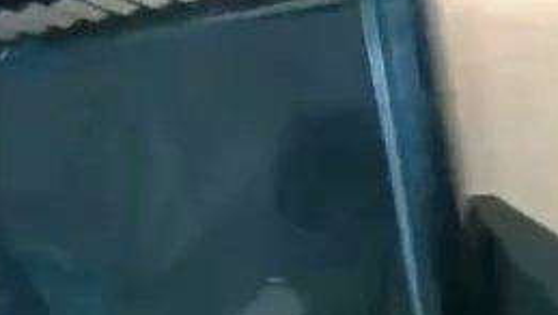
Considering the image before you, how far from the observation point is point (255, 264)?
0.492ft

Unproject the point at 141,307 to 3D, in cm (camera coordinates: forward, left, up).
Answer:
(16.0, 2.9, -3.2)

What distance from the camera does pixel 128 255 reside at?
0.517 ft

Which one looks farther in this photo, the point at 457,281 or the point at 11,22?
the point at 11,22

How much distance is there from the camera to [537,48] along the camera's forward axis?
131mm

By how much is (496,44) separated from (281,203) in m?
0.054

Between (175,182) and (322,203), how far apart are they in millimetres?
32

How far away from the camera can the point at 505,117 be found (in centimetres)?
13.5

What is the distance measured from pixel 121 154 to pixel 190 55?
0.088 ft

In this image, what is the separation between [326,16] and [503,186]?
49 mm

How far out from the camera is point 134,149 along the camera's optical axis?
0.153 metres

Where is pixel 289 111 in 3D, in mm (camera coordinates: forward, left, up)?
(140, -3, 9)

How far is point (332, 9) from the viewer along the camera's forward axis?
0.134 meters

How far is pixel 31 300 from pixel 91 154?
0.038m

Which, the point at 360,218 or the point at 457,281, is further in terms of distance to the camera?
the point at 360,218

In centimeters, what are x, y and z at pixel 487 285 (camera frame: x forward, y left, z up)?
(8.7, -2.7, -1.6)

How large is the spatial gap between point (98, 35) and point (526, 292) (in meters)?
0.106

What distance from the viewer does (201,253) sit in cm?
15.2

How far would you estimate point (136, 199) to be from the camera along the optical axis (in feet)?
0.508

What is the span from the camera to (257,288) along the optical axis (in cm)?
15.1
